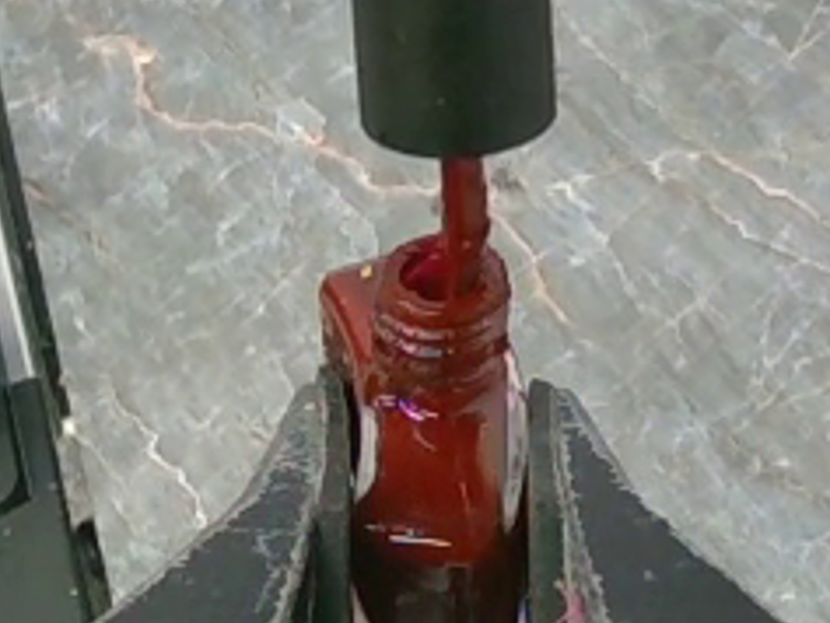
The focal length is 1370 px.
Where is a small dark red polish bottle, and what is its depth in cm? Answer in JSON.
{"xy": [418, 316], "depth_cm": 11.9}
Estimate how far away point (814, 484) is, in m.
0.460
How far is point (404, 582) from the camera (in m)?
0.125
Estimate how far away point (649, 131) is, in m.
0.550
